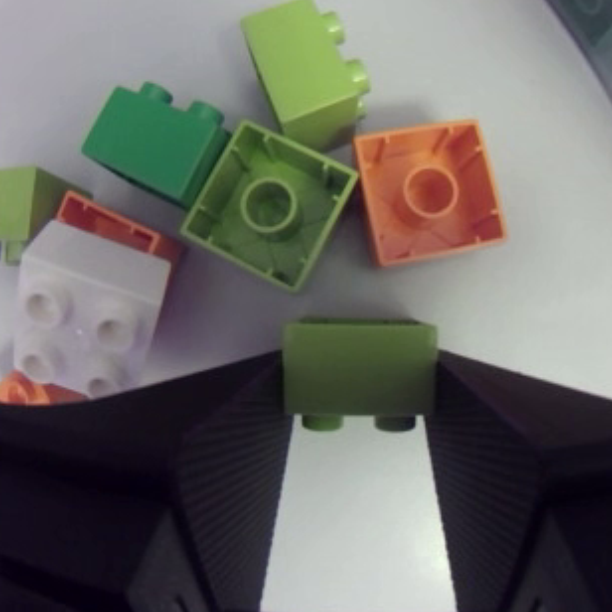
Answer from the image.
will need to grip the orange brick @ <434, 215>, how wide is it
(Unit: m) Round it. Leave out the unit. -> 0.03
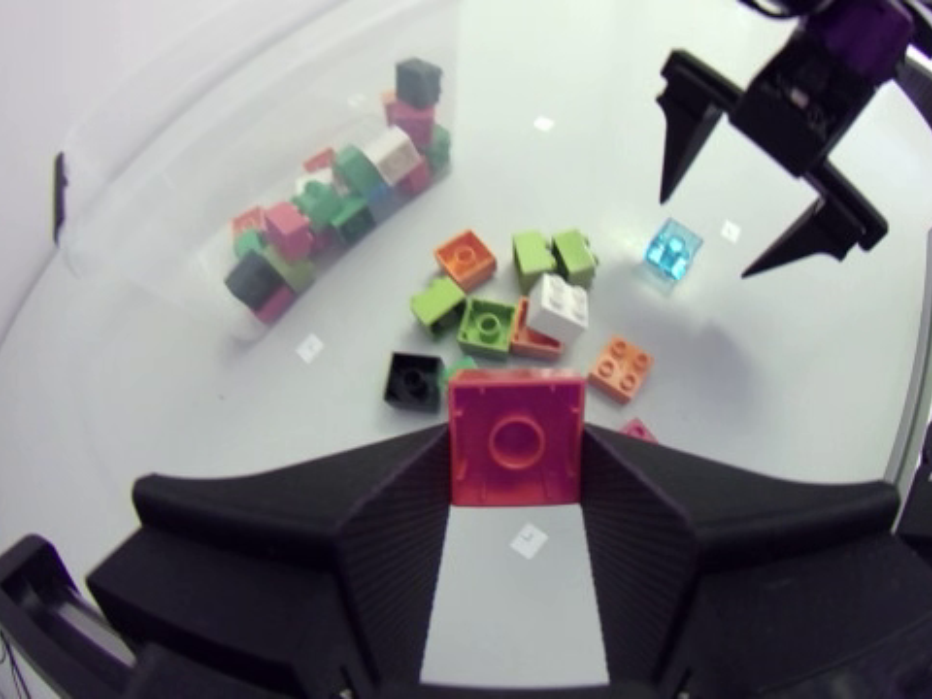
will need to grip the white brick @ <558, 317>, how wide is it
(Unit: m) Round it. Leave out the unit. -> 0.04
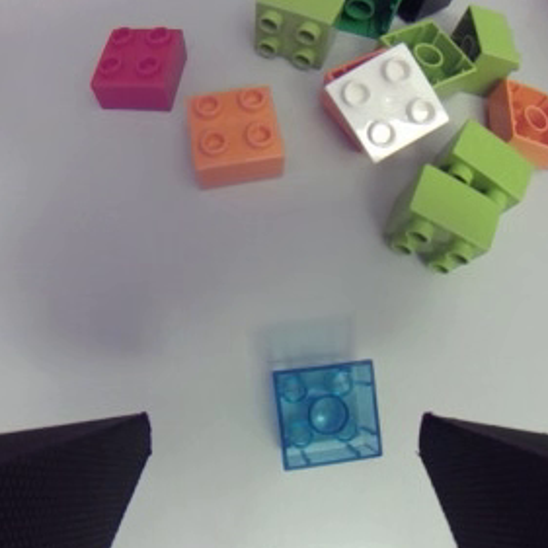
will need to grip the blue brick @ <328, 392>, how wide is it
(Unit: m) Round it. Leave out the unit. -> 0.03
